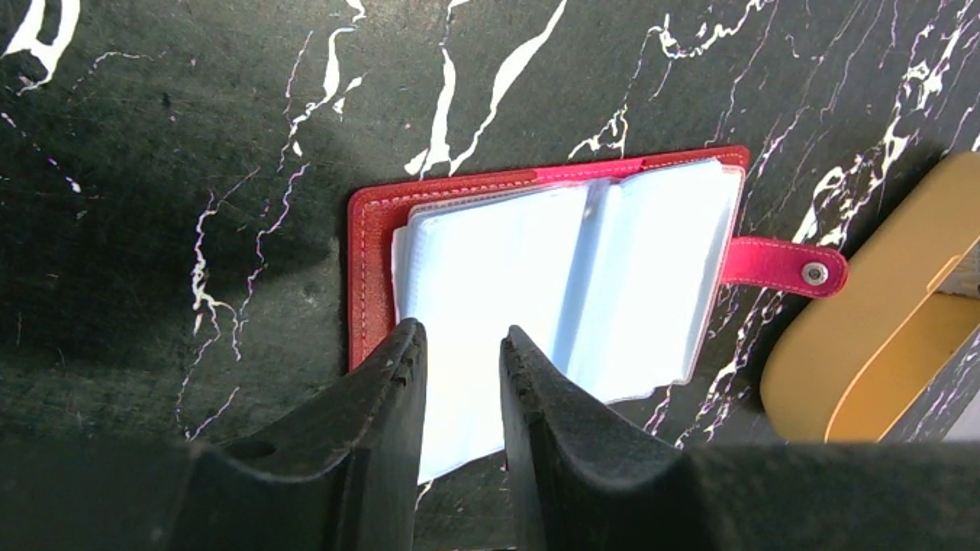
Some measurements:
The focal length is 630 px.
The red wallet — how far ahead of the fingertips along the approach axis?
=> About 8 centimetres.
I need to center on the red wallet. Shift left or right?
=> Right.
